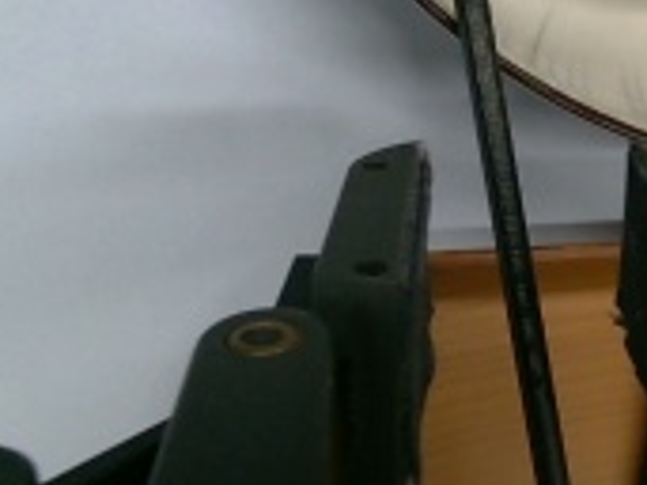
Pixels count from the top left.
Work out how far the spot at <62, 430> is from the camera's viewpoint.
14.1 cm or so.
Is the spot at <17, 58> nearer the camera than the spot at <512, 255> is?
nope
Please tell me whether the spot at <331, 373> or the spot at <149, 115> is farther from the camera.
That would be the spot at <149, 115>.
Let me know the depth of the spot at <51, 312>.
The depth is 14.3 cm.
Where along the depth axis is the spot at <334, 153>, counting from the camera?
Maybe 15.2 cm.
